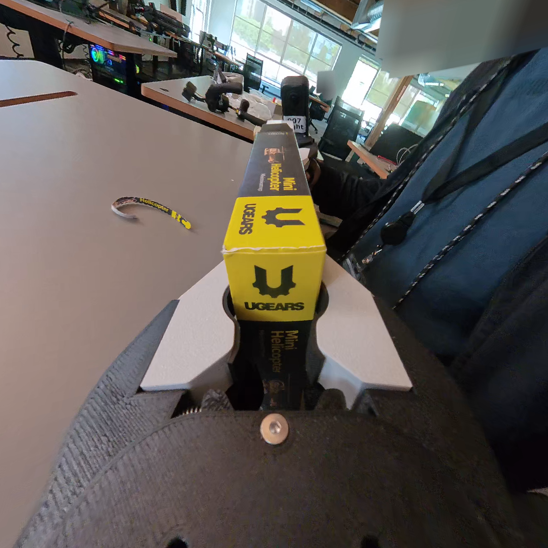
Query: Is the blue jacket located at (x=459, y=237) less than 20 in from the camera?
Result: Yes.
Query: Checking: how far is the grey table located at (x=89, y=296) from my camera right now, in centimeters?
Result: Roughly 21.3 cm.
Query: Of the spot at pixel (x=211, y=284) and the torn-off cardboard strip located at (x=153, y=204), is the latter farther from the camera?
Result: Yes.
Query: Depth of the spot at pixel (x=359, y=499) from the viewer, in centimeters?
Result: The depth is 4.1 cm.
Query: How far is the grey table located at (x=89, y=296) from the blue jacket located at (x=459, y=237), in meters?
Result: It's about 0.362 m.
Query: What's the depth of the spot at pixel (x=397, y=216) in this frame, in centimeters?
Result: The depth is 33.5 cm.
